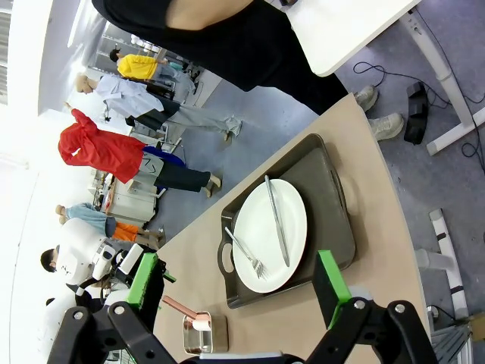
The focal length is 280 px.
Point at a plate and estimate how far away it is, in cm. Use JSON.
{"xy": [269, 231], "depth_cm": 62.2}
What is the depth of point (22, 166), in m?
4.315
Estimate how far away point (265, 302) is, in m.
0.587
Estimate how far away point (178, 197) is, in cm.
374.9
